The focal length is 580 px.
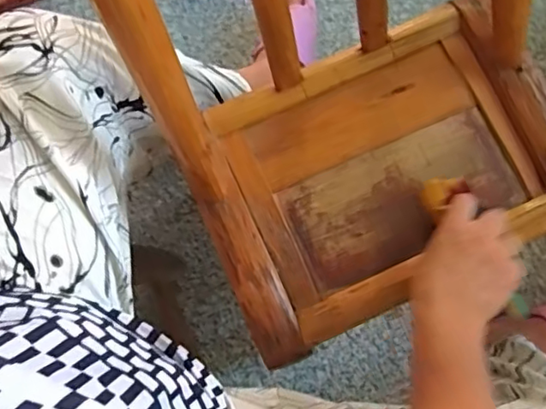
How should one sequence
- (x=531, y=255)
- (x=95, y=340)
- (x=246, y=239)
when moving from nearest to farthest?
1. (x=95, y=340)
2. (x=246, y=239)
3. (x=531, y=255)

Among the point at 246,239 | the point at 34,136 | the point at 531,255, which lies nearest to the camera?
the point at 34,136

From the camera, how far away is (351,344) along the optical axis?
843mm

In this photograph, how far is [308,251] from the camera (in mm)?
570

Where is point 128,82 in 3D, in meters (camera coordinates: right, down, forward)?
(-0.144, -0.123, 0.594)

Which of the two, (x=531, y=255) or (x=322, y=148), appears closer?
(x=322, y=148)

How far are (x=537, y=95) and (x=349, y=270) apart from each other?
254mm

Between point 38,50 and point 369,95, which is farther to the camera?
point 369,95

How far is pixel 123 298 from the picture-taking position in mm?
546

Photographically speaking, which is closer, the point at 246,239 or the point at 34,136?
the point at 34,136

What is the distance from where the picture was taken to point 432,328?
426 mm

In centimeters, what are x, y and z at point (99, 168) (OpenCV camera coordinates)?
(-15.6, -3.4, 54.3)

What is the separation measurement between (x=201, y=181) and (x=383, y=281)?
0.637 ft

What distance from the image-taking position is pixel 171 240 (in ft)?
2.92

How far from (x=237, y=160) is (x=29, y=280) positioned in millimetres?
219

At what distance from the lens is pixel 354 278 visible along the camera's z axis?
0.56 metres

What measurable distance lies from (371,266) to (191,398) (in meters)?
0.21

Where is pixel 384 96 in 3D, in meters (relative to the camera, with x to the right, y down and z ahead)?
(0.115, -0.112, 0.592)

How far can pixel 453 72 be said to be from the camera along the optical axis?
1.921 feet

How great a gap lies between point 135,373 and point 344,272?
0.23 m

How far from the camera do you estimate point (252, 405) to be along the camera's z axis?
53.1 centimetres

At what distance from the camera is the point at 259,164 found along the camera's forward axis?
1.941 ft

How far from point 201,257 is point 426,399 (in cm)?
53.8
